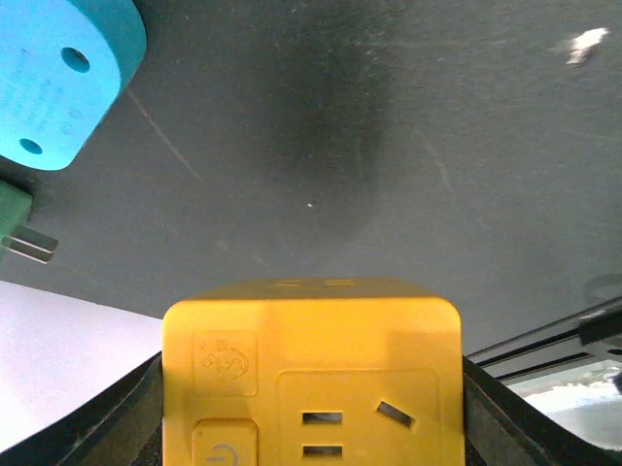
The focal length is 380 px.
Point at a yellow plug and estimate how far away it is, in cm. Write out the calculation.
Location: (311, 369)
Opposite edges: (162, 372), (462, 372)
Size in pixels = 462 − 162 = 300 px
Actual size ≈ 5.8 cm
Distance from the camera = focal length × actual size ÷ size in pixels = 380 × 5.8 ÷ 300 = 7.3 cm
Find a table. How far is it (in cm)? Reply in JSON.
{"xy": [505, 224], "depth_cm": 14.0}
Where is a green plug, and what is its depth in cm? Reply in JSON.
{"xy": [12, 208], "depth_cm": 14.8}
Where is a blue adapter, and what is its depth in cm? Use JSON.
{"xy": [58, 68], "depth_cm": 8.6}
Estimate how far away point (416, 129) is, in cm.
10.9
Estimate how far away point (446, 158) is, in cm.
11.7
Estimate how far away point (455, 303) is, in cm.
19.8
